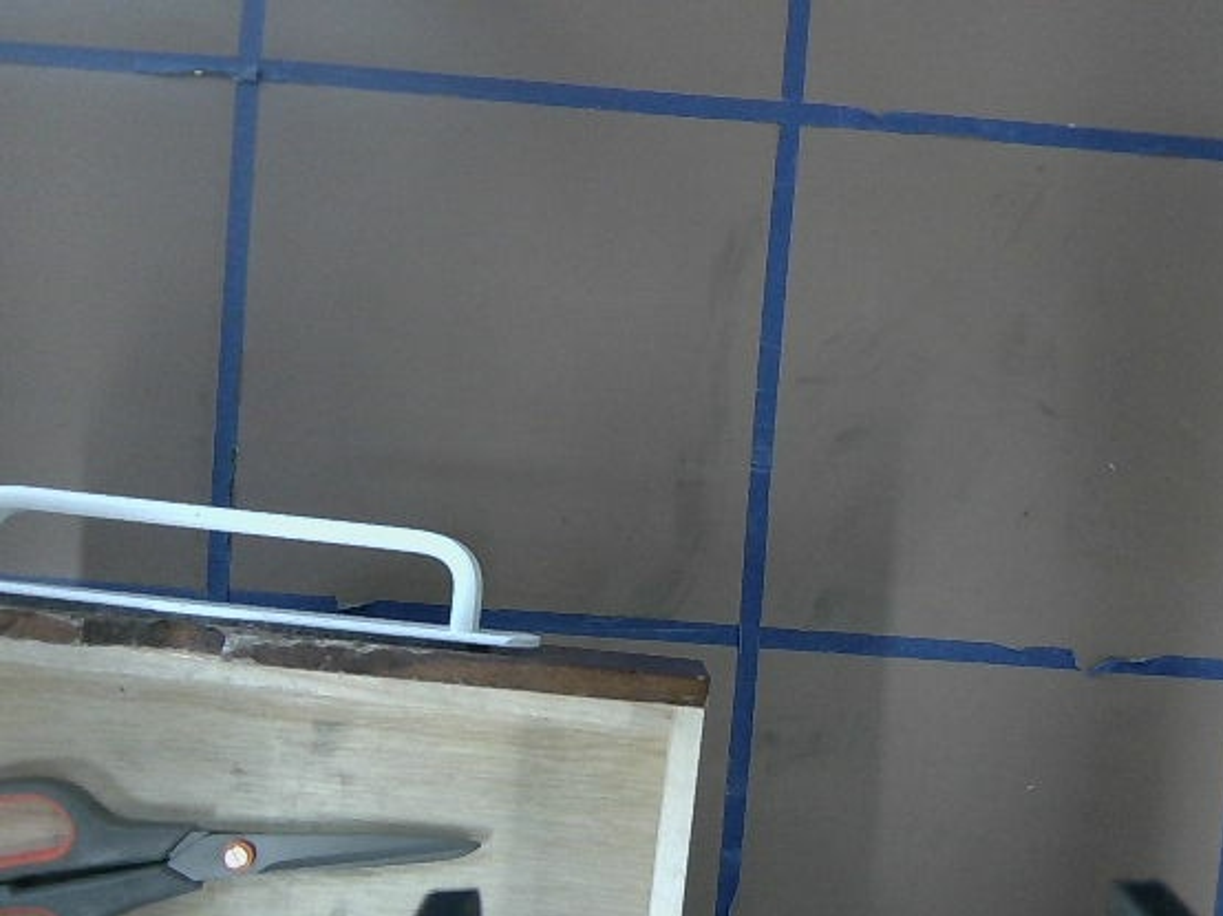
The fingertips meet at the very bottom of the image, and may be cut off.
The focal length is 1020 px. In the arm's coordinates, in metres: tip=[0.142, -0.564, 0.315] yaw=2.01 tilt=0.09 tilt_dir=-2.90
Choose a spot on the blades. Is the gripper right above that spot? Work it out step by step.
Blades: at (332, 850)
Where the gripper would land: (726, 654)
Gap right in the picture ~ -0.140 m
Gap up in the picture ~ -0.051 m
Picture right, in the arm's axes = (cos(yaw), sin(yaw)) = (cos(2.01), sin(2.01)) = (-0.425, 0.905)
Picture up, in the arm's axes = (-sin(yaw), cos(yaw)) = (-0.905, -0.425)
Move = gap right * picture right + gap up * picture up = -0.140 * (-0.425, 0.905) + (-0.051) * (-0.905, -0.425) = (0.106, -0.105) m
Goal = tip + move = (0.142, -0.564) + (0.106, -0.105) = (0.248, -0.669) m
Length of the move = sqrt(0.106**2 + (-0.105)**2) = 0.149 m
Lined up (within 0.02 m)? 0.149 >= 0.02, so no
